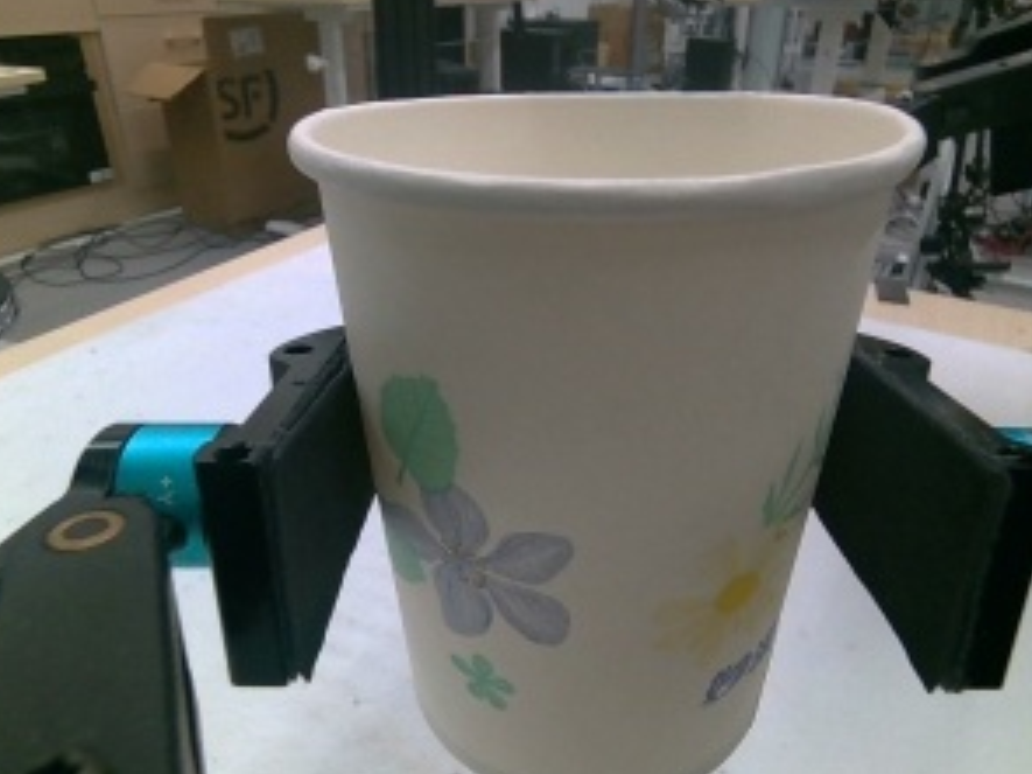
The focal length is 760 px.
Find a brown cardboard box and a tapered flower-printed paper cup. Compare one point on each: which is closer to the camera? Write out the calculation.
Brown cardboard box: at (236, 99), depth ≈ 236.5 cm
Tapered flower-printed paper cup: at (599, 246), depth ≈ 5.9 cm
Depths: 5.9 < 236.5
Closer to the camera: tapered flower-printed paper cup
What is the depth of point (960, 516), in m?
0.07
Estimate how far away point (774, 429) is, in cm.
7.2
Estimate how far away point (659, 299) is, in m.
0.06
